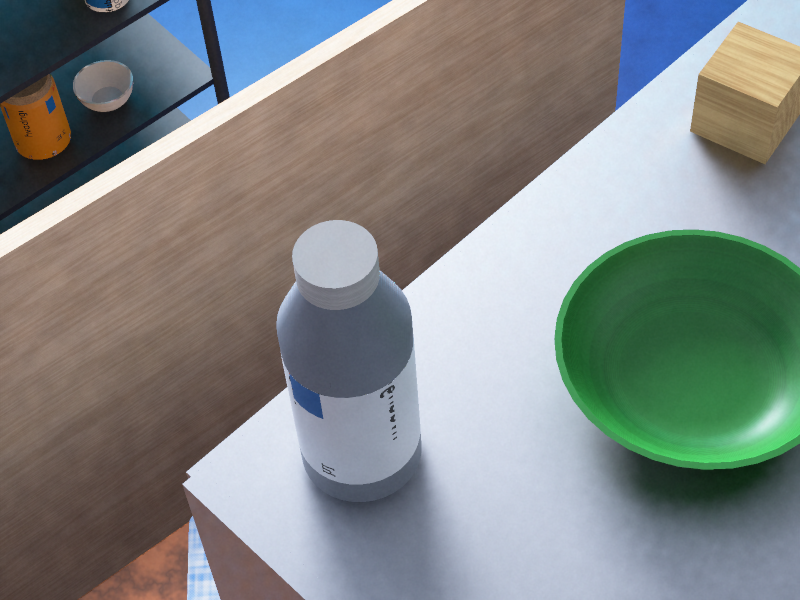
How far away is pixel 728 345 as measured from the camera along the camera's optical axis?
682mm

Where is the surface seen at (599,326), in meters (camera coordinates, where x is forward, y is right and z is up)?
(0.683, 0.086, -0.011)

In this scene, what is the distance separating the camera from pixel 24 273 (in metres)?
1.28

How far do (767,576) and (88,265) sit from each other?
0.82 metres

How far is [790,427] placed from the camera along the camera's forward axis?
64.4 centimetres

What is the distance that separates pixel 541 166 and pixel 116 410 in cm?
53.5

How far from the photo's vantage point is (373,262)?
553 millimetres

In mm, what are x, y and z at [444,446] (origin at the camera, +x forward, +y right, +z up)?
(664, 19, -61)

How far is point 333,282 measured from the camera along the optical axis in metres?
0.55

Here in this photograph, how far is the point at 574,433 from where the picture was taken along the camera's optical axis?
0.67m

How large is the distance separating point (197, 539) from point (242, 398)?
0.32 m

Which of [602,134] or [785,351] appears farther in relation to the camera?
[602,134]

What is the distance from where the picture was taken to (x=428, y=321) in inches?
27.63

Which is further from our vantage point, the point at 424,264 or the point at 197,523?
the point at 424,264

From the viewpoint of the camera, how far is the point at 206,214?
1.39 metres

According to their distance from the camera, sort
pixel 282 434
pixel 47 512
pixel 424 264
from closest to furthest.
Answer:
pixel 282 434
pixel 47 512
pixel 424 264

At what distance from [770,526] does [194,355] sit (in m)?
0.94
